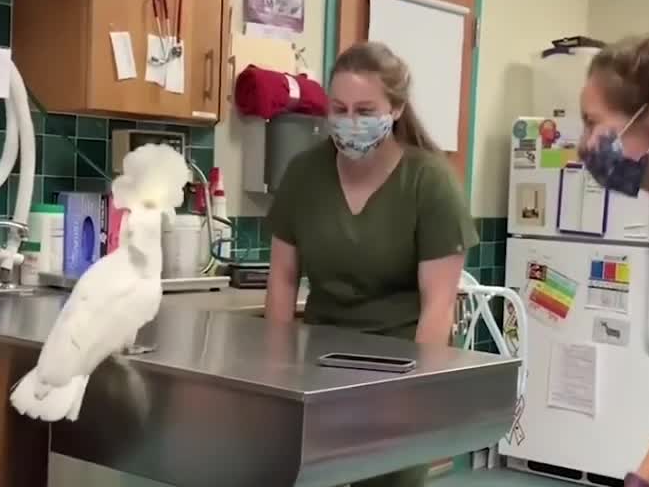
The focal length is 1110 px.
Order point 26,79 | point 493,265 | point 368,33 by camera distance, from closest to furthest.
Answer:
point 26,79
point 368,33
point 493,265

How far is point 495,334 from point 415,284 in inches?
31.3

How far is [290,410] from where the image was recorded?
155cm

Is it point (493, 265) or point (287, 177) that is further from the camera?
point (493, 265)

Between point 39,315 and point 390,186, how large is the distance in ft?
2.55

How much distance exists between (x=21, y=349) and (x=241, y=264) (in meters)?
1.40

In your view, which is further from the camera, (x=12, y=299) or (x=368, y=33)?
(x=368, y=33)

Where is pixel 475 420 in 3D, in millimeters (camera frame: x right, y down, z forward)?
(254, 298, 1867)

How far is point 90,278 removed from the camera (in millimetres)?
1712

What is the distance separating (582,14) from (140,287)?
4.16 metres

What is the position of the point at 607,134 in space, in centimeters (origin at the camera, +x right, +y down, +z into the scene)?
(38, -15, 150)

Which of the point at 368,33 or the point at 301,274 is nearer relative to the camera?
the point at 301,274

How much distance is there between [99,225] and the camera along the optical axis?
119 inches

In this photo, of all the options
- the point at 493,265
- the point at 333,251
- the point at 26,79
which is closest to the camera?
the point at 333,251

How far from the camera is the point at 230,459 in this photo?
1.64 meters

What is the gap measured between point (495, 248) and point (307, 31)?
4.95ft

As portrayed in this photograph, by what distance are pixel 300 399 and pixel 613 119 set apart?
57 centimetres

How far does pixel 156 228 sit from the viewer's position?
173 centimetres

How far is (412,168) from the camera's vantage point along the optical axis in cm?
236

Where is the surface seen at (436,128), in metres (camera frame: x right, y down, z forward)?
(0.45, -0.46, 4.42)

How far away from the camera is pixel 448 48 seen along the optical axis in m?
4.45

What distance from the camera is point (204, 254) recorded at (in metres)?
3.27

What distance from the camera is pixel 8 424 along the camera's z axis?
203cm
